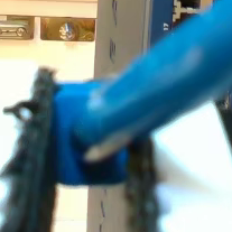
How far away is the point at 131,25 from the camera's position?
1.025 feet

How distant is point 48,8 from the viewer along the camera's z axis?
2.481m

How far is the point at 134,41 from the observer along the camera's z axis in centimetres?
30.4

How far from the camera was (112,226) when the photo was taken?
376mm

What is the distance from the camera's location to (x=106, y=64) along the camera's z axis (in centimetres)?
40.8

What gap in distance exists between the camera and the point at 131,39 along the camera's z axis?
312 mm

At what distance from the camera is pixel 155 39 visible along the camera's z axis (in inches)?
10.65
